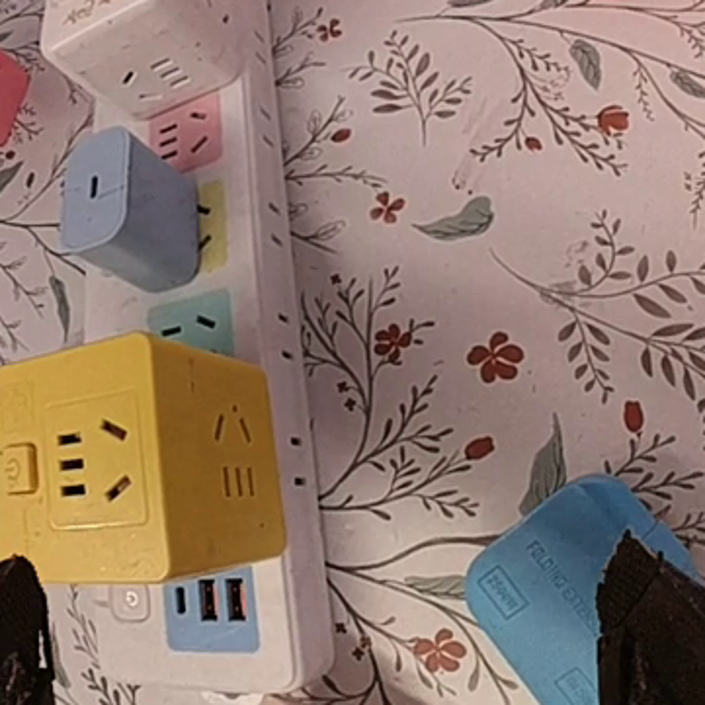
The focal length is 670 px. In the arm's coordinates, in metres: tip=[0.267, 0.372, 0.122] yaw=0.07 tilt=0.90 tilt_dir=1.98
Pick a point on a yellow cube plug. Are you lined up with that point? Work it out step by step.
Yellow cube plug: at (131, 440)
Going straight down, the gripper lands at: (468, 554)
Gap right in the picture: about -0.056 m
Gap up in the picture: about 0.030 m
Picture right, in the arm's axes = (cos(yaw), sin(yaw)) = (cos(0.07), sin(0.07)) = (0.998, 0.070)
Picture up, in the arm's axes = (-sin(yaw), cos(yaw)) = (-0.070, 0.998)
Move = gap right * picture right + gap up * picture up = -0.056 * (0.998, 0.070) + 0.030 * (-0.070, 0.998) = (-0.058, 0.026) m
New position = tip + move = (0.267, 0.372) + (-0.058, 0.026) = (0.209, 0.398) m
Distance to move = sqrt((-0.058)^2 + 0.026^2) = 0.064 m
Lined up (within 0.02 m)? 0.064 >= 0.02, so no
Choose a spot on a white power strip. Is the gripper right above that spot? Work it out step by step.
White power strip: at (153, 645)
Going straight down, the gripper lands at: (468, 554)
Gap right in the picture: about -0.096 m
Gap up in the picture: about -0.030 m
Picture right, in the arm's axes = (cos(yaw), sin(yaw)) = (cos(0.07), sin(0.07)) = (0.998, 0.070)
Picture up, in the arm's axes = (-sin(yaw), cos(yaw)) = (-0.070, 0.998)
Move = gap right * picture right + gap up * picture up = -0.096 * (0.998, 0.070) + (-0.030) * (-0.070, 0.998) = (-0.094, -0.037) m
New position = tip + move = (0.267, 0.372) + (-0.094, -0.037) = (0.173, 0.335) m
Distance to move = sqrt((-0.094)^2 + (-0.037)^2) = 0.101 m
Lined up (within 0.02 m)? 0.101 >= 0.02, so no
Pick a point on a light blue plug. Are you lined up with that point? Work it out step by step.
Light blue plug: at (127, 213)
Going straight down, the gripper lands at: (468, 554)
Gap right in the picture: about -0.077 m
Gap up in the picture: about 0.100 m
Picture right, in the arm's axes = (cos(yaw), sin(yaw)) = (cos(0.07), sin(0.07)) = (0.998, 0.070)
Picture up, in the arm's axes = (-sin(yaw), cos(yaw)) = (-0.070, 0.998)
Move = gap right * picture right + gap up * picture up = -0.077 * (0.998, 0.070) + 0.100 * (-0.070, 0.998) = (-0.084, 0.094) m
New position = tip + move = (0.267, 0.372) + (-0.084, 0.094) = (0.183, 0.466) m
Distance to move = sqrt((-0.084)^2 + 0.094^2) = 0.126 m
Lined up (within 0.02 m)? 0.126 >= 0.02, so no
